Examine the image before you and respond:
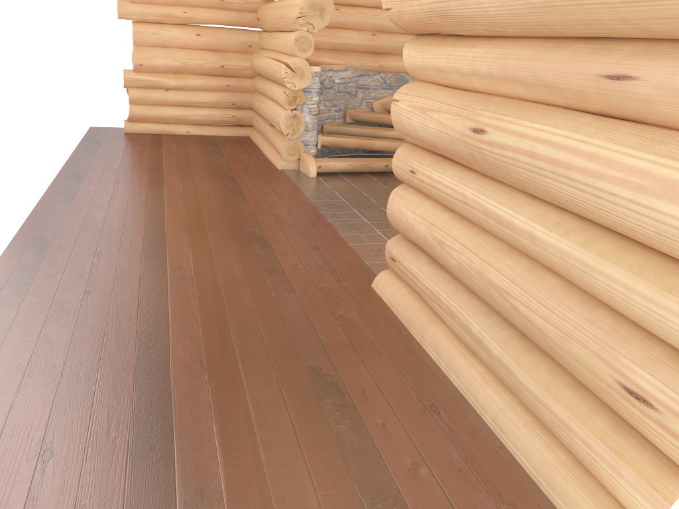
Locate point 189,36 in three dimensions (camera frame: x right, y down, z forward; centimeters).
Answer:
(-273, -397, 1070)

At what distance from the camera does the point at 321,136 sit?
29.8ft

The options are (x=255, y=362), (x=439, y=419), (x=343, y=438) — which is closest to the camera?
(x=343, y=438)

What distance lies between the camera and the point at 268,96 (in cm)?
991

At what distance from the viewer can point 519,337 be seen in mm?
3125

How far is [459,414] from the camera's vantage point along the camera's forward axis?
10.5 ft

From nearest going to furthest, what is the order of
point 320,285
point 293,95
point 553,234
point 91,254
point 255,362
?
point 553,234 < point 255,362 < point 320,285 < point 91,254 < point 293,95

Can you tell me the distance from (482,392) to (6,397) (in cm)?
253

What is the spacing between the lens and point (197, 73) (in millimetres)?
11011

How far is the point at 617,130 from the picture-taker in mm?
2377

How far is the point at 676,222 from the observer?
6.55 feet

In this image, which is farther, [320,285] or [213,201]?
[213,201]

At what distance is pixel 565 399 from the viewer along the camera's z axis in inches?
105

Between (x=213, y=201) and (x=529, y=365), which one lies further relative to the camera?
(x=213, y=201)

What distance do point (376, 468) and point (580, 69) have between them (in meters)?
2.03

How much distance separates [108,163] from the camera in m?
8.46

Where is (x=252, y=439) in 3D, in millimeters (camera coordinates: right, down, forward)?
(-428, 906, 2886)

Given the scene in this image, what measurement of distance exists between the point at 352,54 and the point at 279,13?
1524 mm

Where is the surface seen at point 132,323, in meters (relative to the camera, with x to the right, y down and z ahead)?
(-1.39, 0.46, 3.94)

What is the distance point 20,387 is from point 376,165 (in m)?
6.49

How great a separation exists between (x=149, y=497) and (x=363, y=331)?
1.91 m

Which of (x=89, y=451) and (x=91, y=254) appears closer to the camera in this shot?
(x=89, y=451)

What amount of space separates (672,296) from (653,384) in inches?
12.8
